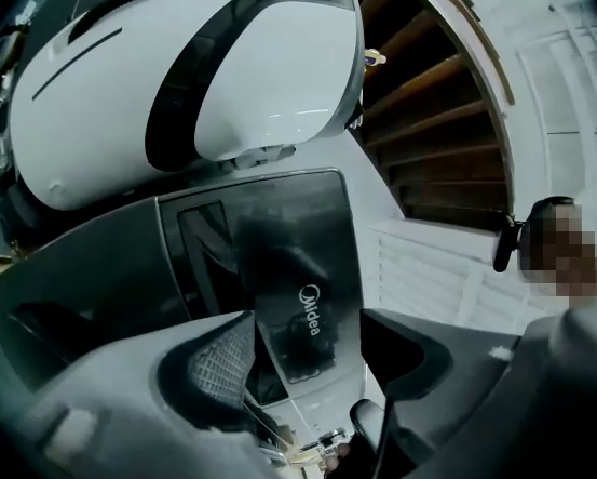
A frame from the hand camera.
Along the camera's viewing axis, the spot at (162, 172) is 0.3 m out.
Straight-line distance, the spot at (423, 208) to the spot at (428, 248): 0.5 m.
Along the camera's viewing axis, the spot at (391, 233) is 2.0 m out.
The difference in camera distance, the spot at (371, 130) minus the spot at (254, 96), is 1.1 m.
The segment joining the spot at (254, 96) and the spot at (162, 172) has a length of 0.3 m.
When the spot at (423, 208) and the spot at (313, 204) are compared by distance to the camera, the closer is the spot at (313, 204).
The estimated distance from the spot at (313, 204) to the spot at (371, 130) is 1.7 m.
